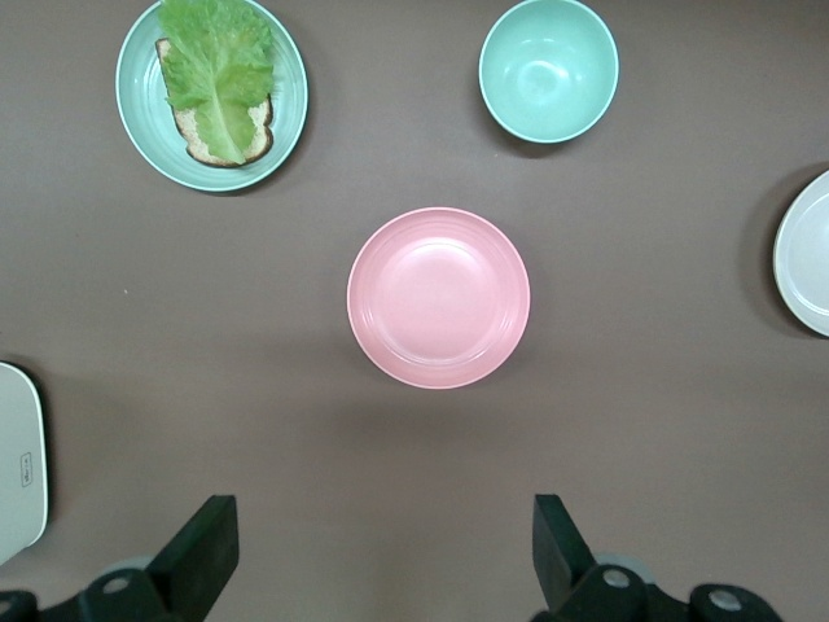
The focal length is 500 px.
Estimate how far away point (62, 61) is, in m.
0.534
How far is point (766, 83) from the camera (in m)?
0.525
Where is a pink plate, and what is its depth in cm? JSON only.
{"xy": [439, 296], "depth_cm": 56.3}
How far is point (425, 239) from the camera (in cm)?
55.2
